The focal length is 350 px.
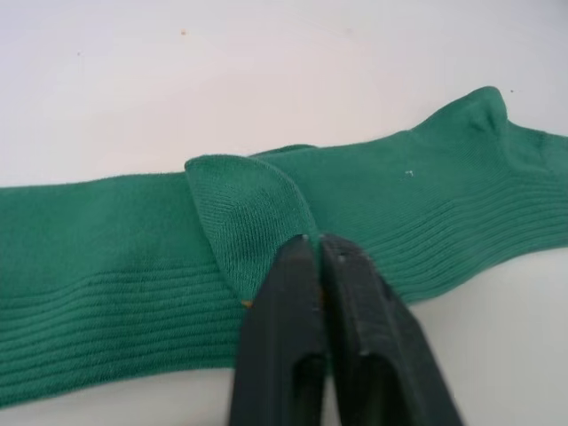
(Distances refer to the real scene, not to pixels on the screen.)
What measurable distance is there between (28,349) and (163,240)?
0.045 meters

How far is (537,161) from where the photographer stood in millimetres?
157

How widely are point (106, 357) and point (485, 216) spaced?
0.449 ft

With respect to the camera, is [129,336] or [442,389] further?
[129,336]

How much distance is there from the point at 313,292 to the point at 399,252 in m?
0.060

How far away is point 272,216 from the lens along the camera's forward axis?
10.8 cm

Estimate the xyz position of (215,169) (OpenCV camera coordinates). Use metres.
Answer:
(-0.024, -0.015, 0.122)

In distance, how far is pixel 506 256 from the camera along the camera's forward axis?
0.426 ft

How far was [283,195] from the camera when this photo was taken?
11.3 centimetres

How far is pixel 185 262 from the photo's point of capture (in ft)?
0.344

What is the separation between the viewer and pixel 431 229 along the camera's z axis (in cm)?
12.0

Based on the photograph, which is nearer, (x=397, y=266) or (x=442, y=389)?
(x=442, y=389)

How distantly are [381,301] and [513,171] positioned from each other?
12.3 centimetres

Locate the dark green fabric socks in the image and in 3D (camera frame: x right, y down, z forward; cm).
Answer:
(426, 214), at (5.1, 0.0, 12.4)

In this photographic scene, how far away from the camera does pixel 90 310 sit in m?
0.094

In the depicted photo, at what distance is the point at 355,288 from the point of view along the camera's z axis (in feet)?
0.220

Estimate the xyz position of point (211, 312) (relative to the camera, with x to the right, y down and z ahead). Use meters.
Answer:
(-0.020, 0.028, 0.097)
